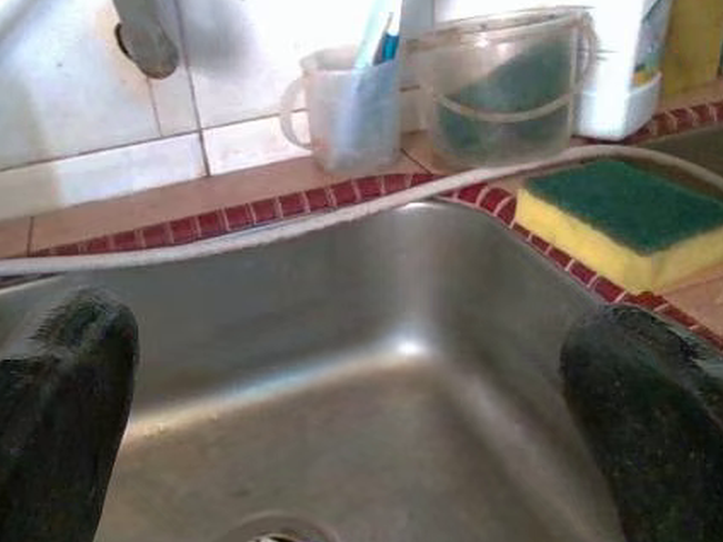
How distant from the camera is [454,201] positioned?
47.8 cm

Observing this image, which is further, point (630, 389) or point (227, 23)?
point (227, 23)

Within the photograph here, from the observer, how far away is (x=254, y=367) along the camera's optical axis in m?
0.51

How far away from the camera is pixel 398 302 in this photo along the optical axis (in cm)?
51.7

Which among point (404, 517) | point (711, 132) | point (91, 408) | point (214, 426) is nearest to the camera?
point (91, 408)

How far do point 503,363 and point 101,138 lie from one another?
12.83 inches

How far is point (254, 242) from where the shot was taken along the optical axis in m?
0.45

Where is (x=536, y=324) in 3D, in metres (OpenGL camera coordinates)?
(0.107, -0.033, -0.431)

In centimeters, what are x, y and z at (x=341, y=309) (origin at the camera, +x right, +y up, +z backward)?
(-1.6, -2.9, -51.3)

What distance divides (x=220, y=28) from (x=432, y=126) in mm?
165

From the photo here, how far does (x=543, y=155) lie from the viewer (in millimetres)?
478

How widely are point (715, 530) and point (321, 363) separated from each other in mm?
464

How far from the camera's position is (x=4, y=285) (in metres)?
0.42

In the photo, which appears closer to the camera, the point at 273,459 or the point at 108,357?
the point at 108,357

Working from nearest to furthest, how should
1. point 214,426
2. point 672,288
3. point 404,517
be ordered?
point 672,288 → point 404,517 → point 214,426

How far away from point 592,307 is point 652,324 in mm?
304

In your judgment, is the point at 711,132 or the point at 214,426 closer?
the point at 214,426

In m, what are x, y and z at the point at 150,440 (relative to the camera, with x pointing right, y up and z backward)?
(-0.155, -0.124, -0.489)

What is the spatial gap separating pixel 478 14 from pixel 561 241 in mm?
240

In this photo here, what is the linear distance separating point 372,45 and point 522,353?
0.741 feet

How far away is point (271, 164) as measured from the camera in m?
0.53

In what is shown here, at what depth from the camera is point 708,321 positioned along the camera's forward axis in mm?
340

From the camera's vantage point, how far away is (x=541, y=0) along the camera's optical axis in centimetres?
52.5
